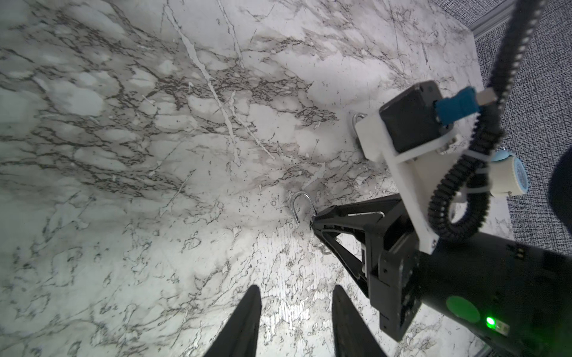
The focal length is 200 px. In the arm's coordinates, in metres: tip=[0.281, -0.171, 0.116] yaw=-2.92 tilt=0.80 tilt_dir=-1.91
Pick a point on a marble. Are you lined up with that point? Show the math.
Marble: at (177, 109)
Where the gripper would land if lowered straight down: (236, 261)
Error right in the image ≈ -0.059 m
Error up in the image ≈ 0.129 m
Image right, in the arm's axes = (cos(yaw), sin(yaw)) = (cos(-2.92), sin(-2.92)) = (-0.976, -0.220)
Image up, in the arm's axes = (-sin(yaw), cos(yaw)) = (0.220, -0.976)
Move = error right × image right + error up × image up = -0.059 × (-0.976, -0.220) + 0.129 × (0.220, -0.976) = (0.086, -0.113) m
New position = tip + move = (0.281, -0.171) + (0.086, -0.113) = (0.367, -0.284) m
Length of the move = √(0.086² + (-0.113)²) = 0.142 m
Lined up (within 0.02 m)? 0.142 ≥ 0.02, so no
